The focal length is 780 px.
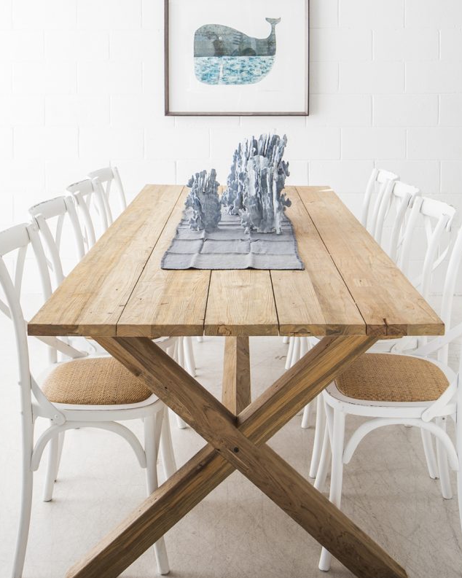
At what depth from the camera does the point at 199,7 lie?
4.58 m

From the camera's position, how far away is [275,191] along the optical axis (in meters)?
2.56

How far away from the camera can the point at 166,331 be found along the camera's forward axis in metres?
1.69

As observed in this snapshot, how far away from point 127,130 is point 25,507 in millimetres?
3108

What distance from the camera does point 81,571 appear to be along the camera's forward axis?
78.4 inches

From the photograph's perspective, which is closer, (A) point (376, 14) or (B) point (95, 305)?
(B) point (95, 305)

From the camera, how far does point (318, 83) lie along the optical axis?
184 inches

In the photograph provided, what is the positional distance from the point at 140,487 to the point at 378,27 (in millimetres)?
3223

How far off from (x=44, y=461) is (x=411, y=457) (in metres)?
1.26

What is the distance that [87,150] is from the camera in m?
4.77

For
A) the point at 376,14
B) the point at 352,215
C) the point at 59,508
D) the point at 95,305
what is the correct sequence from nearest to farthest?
1. the point at 95,305
2. the point at 59,508
3. the point at 352,215
4. the point at 376,14

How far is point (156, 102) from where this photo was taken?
15.5ft

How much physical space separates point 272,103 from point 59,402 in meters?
3.05

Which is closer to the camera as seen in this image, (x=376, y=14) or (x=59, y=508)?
(x=59, y=508)

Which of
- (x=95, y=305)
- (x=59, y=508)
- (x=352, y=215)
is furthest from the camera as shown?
(x=352, y=215)

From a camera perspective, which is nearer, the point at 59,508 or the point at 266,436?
the point at 266,436

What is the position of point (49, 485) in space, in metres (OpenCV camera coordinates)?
(-0.56, 0.60, 2.44)

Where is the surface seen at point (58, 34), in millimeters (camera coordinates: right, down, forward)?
(-1031, -1522, 4653)

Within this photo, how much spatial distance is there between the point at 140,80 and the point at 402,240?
230cm

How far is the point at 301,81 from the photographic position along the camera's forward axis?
15.3ft

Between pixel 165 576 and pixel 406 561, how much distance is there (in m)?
0.64

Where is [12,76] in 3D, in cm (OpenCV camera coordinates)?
(-132, -128, 470)

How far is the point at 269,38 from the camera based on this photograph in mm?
4601
